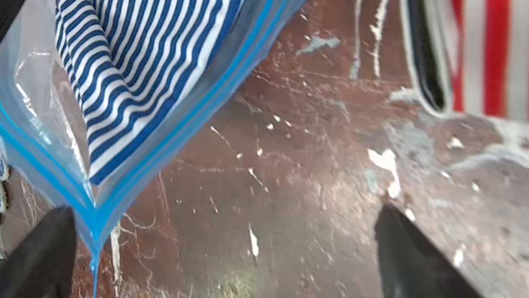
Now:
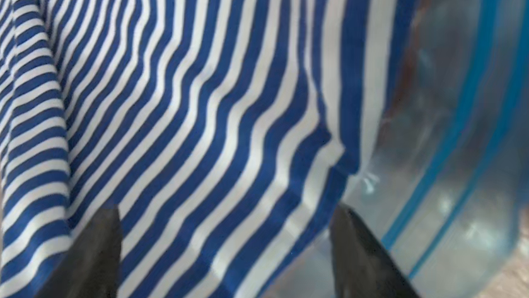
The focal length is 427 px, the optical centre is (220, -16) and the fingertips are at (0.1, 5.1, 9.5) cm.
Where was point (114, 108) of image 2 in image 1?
[121, 0]
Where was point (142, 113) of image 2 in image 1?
out of view
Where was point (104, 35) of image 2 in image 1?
out of view
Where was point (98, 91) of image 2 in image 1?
out of view
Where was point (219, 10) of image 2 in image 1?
out of view
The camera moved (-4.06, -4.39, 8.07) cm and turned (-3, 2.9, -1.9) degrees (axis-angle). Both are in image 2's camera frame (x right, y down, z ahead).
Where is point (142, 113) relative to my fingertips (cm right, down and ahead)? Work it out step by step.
Match in image 1: out of view, so can't triangulate
Depth ≈ 16.9 cm
Right of the camera ≈ -3.1 cm
Down from the camera ≈ 4.8 cm
Offset = (right, down, depth) - fingertips = (-3.1, 4.8, 16.9) - (0.1, 5.1, 9.5) = (-3.2, -0.3, 7.4) cm
Would the fingertips close on that exact spot? no
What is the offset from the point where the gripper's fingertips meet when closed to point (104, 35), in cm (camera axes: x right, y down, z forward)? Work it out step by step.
Match in image 1: out of view, so can't triangulate
Depth ≈ 18.7 cm
Right of the camera = (x - centre x) × depth / focal length = (104 - 220) × 18.7 / 427 = -5.1 cm
Down from the camera = (y - centre y) × depth / focal length = (35 - (-16)) × 18.7 / 427 = 2.2 cm
Offset = (right, down, depth) - fingertips = (-5.1, 2.2, 18.7) - (0.1, 5.1, 9.5) = (-5.2, -2.9, 9.2) cm
Would the fingertips close on that exact spot? no
